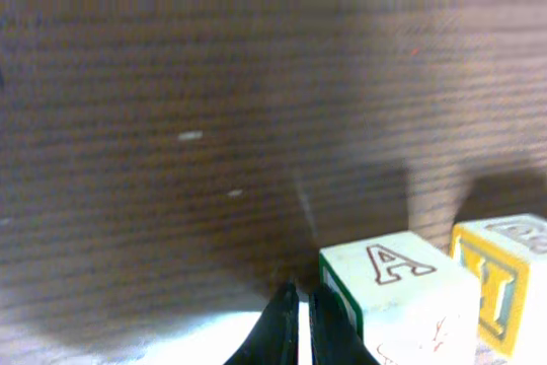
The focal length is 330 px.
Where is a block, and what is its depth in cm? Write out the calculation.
Position in the image: (406, 290)
Edges: (340, 298), (478, 298)
Apparent size = 478 − 340 = 138 px
Real size ≈ 3.4 cm
Distance from the camera = focal length × real size / apparent size = 330 × 3.4 / 138 = 8.1 cm
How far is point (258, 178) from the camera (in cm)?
8.7
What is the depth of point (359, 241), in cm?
10.0
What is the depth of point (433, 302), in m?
0.08
